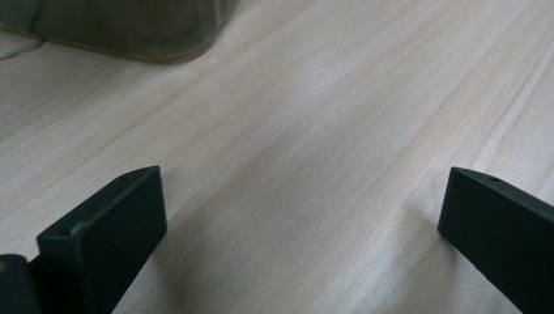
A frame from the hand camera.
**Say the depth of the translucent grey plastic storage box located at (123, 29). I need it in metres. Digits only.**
0.117

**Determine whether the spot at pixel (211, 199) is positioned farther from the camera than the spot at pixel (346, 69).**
no

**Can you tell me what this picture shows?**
Two dark gripper fingers are held open over a pale wood-grain surface, with part of a greyish, see-through plastic container at the top left.

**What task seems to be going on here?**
Unclear; the open gripper isn't holding anything

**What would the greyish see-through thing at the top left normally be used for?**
Probably holding or storing things

